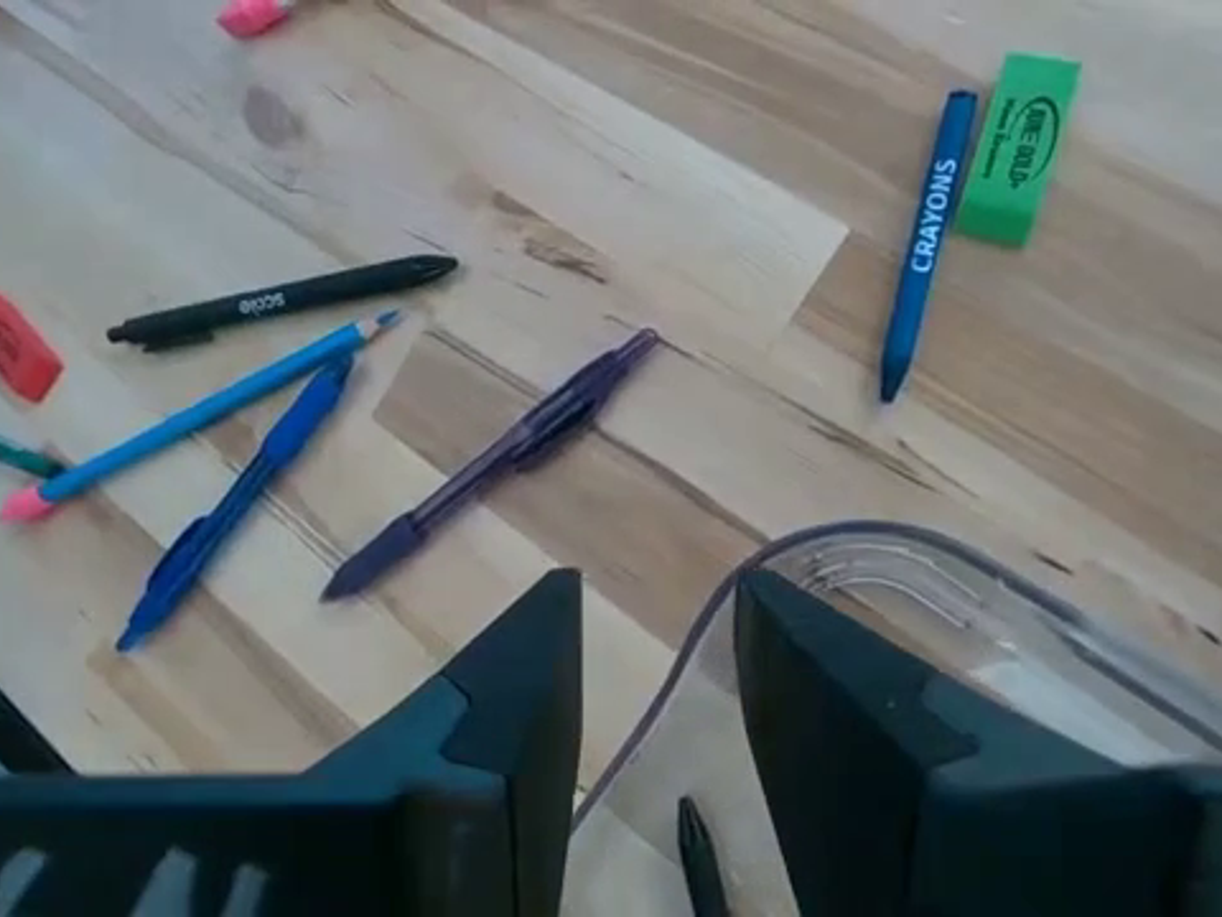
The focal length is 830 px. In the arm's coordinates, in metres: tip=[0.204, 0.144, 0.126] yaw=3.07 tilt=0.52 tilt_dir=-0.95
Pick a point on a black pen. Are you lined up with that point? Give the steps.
Black pen: pixel (281, 304)
Going straight down, the gripper lands at: (794, 539)
Offset right in the image ≈ -0.175 m
Offset up in the image ≈ 0.080 m
Image right, in the arm's axes = (cos(yaw), sin(yaw)) = (cos(3.07), sin(3.07)) = (-0.997, 0.072)
Image up, in the arm's axes = (-sin(yaw), cos(yaw)) = (-0.072, -0.997)
Move = offset right × image right + offset up × image up = -0.175 × (-0.997, 0.072) + 0.080 × (-0.072, -0.997) = (0.169, -0.092) m
Goal = tip + move = (0.204, 0.144) + (0.169, -0.092) = (0.373, 0.052) m
Distance to move = √(0.169² + (-0.092)²) = 0.192 m
Lined up (within 0.02 m)? 0.192 ≥ 0.02, so no
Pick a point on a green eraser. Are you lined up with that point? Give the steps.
Green eraser: pixel (1024, 149)
Going straight down, the gripper lands at: (794, 539)
Offset right in the image ≈ 0.062 m
Offset up in the image ≈ 0.107 m
Image right, in the arm's axes = (cos(yaw), sin(yaw)) = (cos(3.07), sin(3.07)) = (-0.997, 0.072)
Image up, in the arm's axes = (-sin(yaw), cos(yaw)) = (-0.072, -0.997)
Move = offset right × image right + offset up × image up = 0.062 × (-0.997, 0.072) + 0.107 × (-0.072, -0.997) = (-0.070, -0.102) m
Goal = tip + move = (0.204, 0.144) + (-0.070, -0.102) = (0.134, 0.042) m
Distance to move = √((-0.070)² + (-0.102)²) = 0.124 m
Lined up (within 0.02 m)? 0.124 ≥ 0.02, so no
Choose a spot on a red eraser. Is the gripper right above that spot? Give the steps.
Red eraser: pixel (8, 345)
Going straight down, the gripper lands at: (794, 539)
Offset right in the image ≈ -0.314 m
Offset up in the image ≈ 0.074 m
Image right, in the arm's axes = (cos(yaw), sin(yaw)) = (cos(3.07), sin(3.07)) = (-0.997, 0.072)
Image up, in the arm's axes = (-sin(yaw), cos(yaw)) = (-0.072, -0.997)
Move = offset right × image right + offset up × image up = -0.314 × (-0.997, 0.072) + 0.074 × (-0.072, -0.997) = (0.308, -0.096) m
Goal = tip + move = (0.204, 0.144) + (0.308, -0.096) = (0.512, 0.048) m
Distance to move = √(0.308² + (-0.096)²) = 0.323 m
Lined up (within 0.02 m)? 0.323 ≥ 0.02, so no
